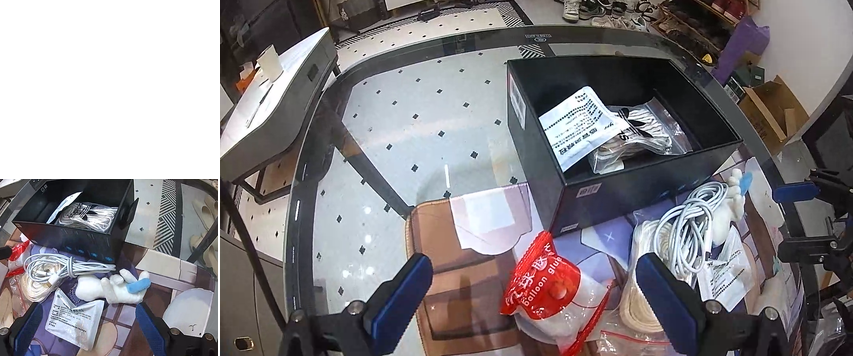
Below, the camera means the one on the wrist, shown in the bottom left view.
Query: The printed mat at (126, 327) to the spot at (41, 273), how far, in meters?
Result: 0.141 m
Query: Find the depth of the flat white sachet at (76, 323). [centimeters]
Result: 16.3 cm
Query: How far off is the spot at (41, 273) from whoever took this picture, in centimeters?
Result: 17.3 cm
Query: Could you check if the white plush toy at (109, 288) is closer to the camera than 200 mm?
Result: yes
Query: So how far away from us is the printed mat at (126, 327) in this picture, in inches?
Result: 6.5 in
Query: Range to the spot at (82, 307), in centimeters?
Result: 16.5 cm
